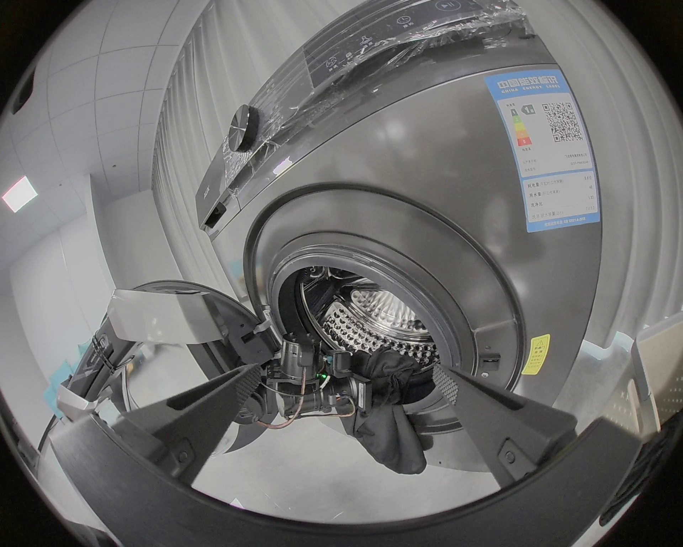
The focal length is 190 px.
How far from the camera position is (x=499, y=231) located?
10.6 cm

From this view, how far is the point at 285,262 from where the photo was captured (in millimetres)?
256

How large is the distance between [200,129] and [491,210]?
1.60 metres

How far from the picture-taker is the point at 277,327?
0.37 m

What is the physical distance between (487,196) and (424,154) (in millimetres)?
53

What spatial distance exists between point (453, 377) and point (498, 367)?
139mm

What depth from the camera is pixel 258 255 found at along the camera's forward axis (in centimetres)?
29.4

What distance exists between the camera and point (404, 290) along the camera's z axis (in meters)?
0.17

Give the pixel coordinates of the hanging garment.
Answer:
(391, 428)

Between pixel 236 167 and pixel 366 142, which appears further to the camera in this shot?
pixel 236 167

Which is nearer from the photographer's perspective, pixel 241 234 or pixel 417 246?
pixel 417 246

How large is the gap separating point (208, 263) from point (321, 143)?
1.98 metres

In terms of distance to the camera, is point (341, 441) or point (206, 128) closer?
point (341, 441)

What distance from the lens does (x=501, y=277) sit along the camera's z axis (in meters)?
0.12

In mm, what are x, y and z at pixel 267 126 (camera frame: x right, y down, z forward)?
(-79, -156, 157)

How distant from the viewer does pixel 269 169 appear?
187 millimetres

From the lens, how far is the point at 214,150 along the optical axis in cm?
85.8

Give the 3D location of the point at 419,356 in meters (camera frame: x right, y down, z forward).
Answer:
(0.183, 0.196, 0.390)
